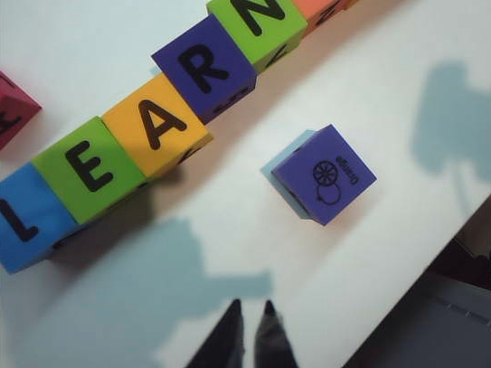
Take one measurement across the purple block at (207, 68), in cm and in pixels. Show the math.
Actual span ≈ 5.0 cm
Endpoints: (178, 90), (237, 46)
Span in the image = √((237 - 178)² + (90 - 46)²) = 74 px
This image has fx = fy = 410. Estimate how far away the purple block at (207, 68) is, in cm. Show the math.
Distance = focal length × actual span / span in the image = 410 × 5.0 / 74 = 27.7 cm
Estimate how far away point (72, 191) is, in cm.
26.0
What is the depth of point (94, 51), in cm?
31.5
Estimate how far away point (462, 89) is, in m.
0.35
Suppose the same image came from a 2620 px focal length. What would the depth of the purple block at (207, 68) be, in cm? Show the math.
Distance = focal length × actual span / span in the image = 2620 × 5.0 / 74 = 177.0 cm
